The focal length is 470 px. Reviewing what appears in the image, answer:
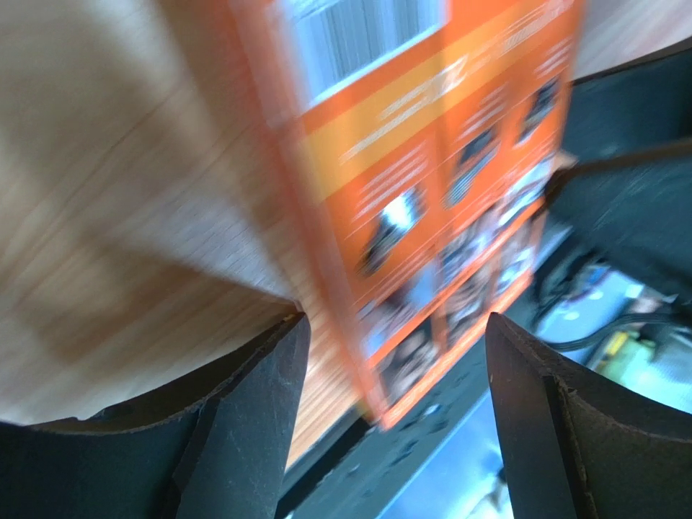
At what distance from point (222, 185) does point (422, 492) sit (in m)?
0.36

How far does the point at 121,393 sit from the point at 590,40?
0.21 m

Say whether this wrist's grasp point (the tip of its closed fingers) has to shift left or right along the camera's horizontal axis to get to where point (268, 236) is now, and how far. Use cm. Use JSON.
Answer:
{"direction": "left", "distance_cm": 3.5}

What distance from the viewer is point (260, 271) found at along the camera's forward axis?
129 mm

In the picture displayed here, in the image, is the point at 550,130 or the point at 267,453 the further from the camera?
the point at 550,130

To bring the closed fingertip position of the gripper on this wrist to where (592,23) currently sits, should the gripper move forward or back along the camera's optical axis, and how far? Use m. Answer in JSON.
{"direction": "forward", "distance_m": 0.033}

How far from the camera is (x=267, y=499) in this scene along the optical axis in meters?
0.11

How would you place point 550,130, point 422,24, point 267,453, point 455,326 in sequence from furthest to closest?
point 455,326, point 550,130, point 267,453, point 422,24

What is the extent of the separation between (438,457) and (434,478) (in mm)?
44

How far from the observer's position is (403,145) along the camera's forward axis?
10.1cm

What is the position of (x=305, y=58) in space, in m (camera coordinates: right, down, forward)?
(-0.006, -0.032, 0.075)

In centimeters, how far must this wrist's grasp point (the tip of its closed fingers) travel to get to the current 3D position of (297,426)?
7.1

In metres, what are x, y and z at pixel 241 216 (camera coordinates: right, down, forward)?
(-0.025, -0.010, 0.115)

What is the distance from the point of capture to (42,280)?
0.09 m

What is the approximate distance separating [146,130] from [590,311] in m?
0.50

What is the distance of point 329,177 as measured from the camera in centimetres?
9.2

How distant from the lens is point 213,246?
0.11 m

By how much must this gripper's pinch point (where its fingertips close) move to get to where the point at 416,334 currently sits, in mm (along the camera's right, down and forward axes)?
(9, 5, 10)

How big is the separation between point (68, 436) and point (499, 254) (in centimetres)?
15.2

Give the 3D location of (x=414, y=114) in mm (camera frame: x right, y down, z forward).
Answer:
(15, -31, 99)

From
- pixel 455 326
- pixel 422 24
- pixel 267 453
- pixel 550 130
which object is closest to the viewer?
pixel 422 24

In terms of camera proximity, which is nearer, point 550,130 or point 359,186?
point 359,186

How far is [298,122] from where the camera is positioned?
3.15 inches

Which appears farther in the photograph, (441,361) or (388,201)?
(441,361)

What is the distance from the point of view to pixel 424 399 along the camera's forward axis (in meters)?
0.28

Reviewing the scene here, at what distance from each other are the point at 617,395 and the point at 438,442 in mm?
275

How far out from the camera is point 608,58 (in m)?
0.21
